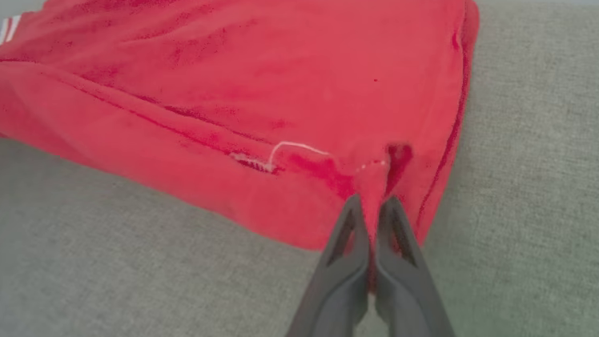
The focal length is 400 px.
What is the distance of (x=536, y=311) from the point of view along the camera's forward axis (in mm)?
129

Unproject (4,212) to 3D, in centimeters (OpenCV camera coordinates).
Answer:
(-16.5, 2.4, 24.9)

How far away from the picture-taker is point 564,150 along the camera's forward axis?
0.15 m

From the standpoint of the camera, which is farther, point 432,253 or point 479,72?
point 479,72

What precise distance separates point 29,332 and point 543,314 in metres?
0.22

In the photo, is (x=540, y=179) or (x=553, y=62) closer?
(x=540, y=179)

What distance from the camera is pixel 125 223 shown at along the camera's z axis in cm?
21.1

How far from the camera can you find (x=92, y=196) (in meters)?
0.23

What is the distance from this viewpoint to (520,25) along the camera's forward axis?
0.674 ft

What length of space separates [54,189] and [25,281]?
5.2cm

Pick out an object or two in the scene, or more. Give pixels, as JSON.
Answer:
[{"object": "garment", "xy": [239, 72]}]

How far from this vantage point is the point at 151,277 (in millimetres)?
190

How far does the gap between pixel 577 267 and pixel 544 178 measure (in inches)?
1.50

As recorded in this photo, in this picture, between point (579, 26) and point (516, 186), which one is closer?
point (516, 186)

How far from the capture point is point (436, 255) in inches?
5.89

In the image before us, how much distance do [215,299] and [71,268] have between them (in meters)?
0.08

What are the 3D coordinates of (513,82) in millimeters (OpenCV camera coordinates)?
(108, -44, 183)

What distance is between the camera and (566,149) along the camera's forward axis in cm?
15.5
